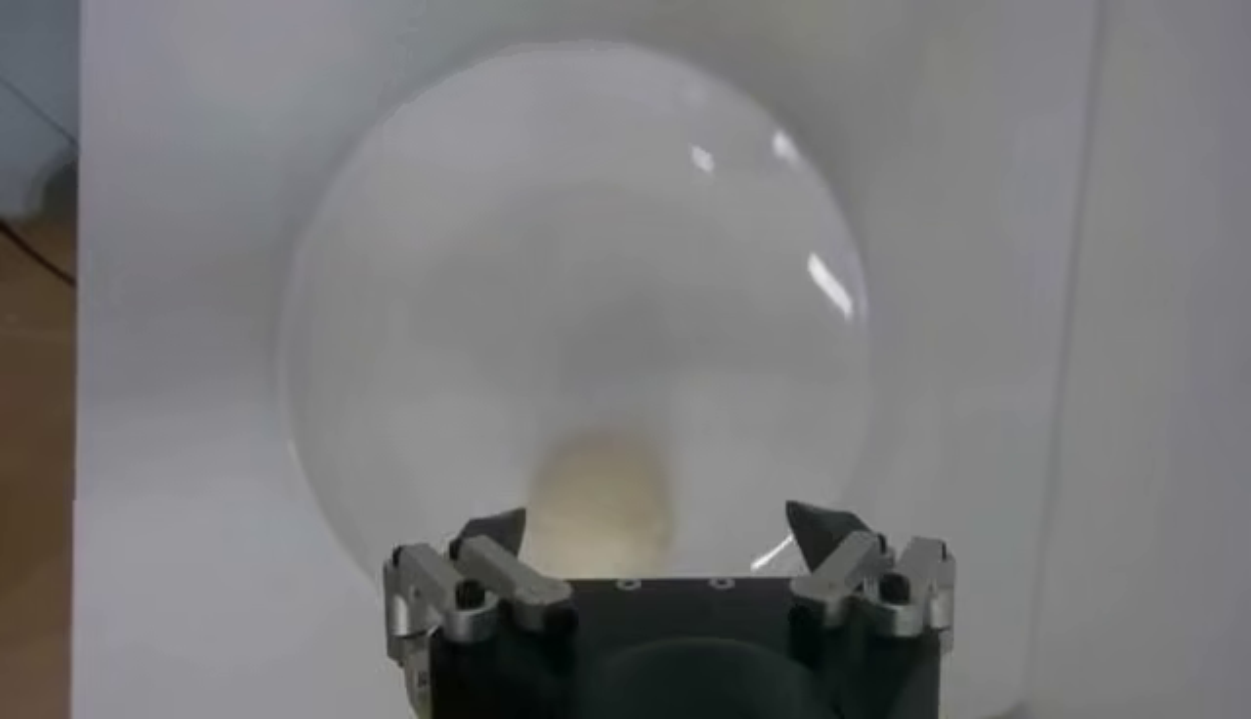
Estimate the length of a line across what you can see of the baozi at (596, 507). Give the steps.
Real span ≈ 8.2 cm
Endpoints: (526, 507), (671, 507)
Span in pixels = 671 − 526 = 145 px
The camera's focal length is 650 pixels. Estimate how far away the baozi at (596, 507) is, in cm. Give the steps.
Depth = focal length × real span / span in pixels = 650 × 8.2 / 145 = 36.8 cm
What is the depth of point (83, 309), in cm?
27.2
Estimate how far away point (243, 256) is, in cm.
29.0
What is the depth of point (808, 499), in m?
0.389
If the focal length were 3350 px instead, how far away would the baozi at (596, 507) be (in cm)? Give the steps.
Depth = focal length × real span / span in pixels = 3350 × 8.2 / 145 = 189.4 cm
